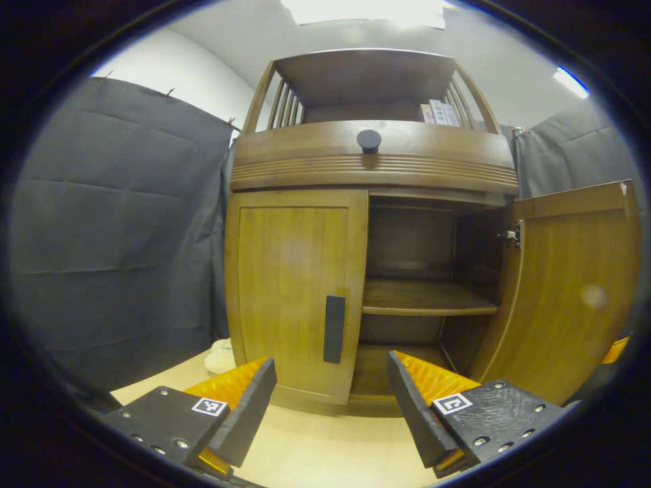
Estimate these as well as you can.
Prompt: Find the depth of the wooden shoe cabinet at (365, 169). Reply in plain English.
Response: About 37.3 cm from the camera.

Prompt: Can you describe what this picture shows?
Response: A two-fingered gripper faces a wooden cabinet with its right door open and its left door closed, with dark grey curtains on both sides.

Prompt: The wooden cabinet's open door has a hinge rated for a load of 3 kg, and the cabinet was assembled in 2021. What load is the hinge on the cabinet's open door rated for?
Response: 3 kg

Prompt: Depth to the surface at (242, 253), please. Reply in plain English.
Response: Somewhere near 41.9 cm.

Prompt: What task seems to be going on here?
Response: Opening or closing a cabinet's doors

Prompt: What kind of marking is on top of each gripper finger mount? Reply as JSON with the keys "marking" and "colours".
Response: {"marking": "square fiducial tag", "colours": ["black", "white"]}

Prompt: Range to the surface at (201, 104)? Reply in plain English.
Response: Its depth is about 121.8 cm.

Prompt: Is the distance from the camera to the round knob at (369, 139) smaller than the distance from the camera to the surface at (278, 337)? Answer yes or no.
Response: yes

